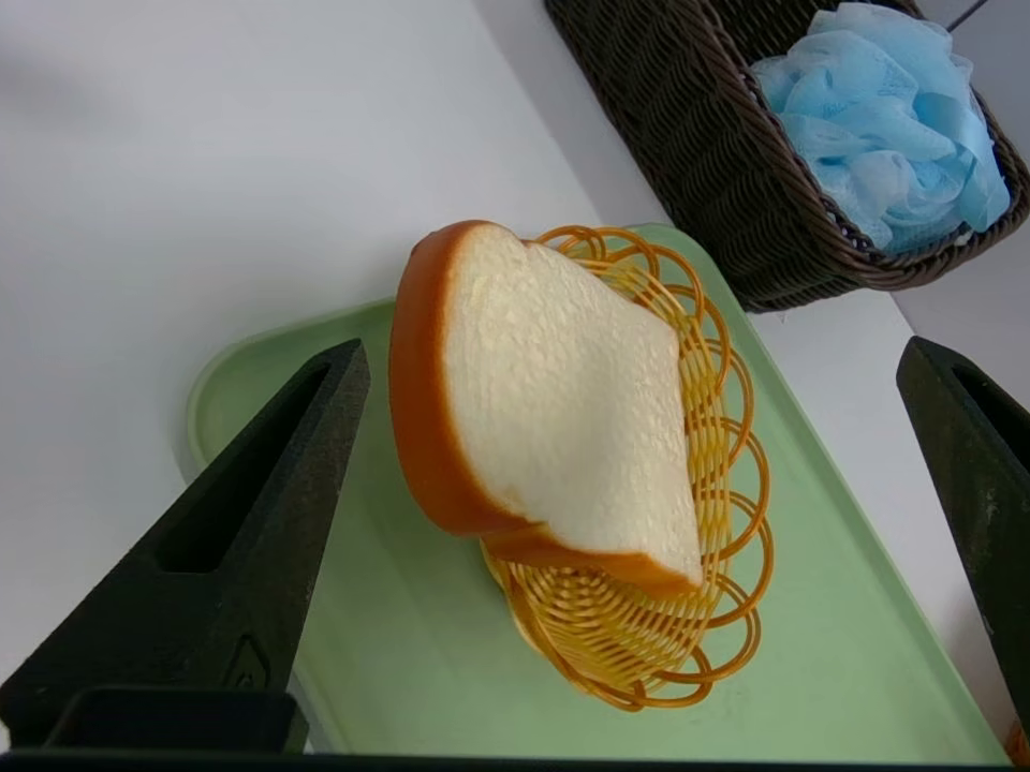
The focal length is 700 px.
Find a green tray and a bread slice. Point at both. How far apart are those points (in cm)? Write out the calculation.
Green tray: pixel (424, 682), depth ≈ 23.5 cm
Bread slice: pixel (534, 362), depth ≈ 21.0 cm
Difference across the image ≈ 11.4 cm
Depth difference = 23.5 - 21.0 = 2.5 cm
Straight-line distance = sqrt(difference across the image^2 + depth difference^2) = sqrt(11.4^2 + 2.5^2) = 11.7 cm
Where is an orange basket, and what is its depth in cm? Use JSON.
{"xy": [620, 639], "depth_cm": 25.0}
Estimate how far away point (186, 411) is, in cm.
23.2
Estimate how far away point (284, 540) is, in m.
0.084
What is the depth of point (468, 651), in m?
0.247
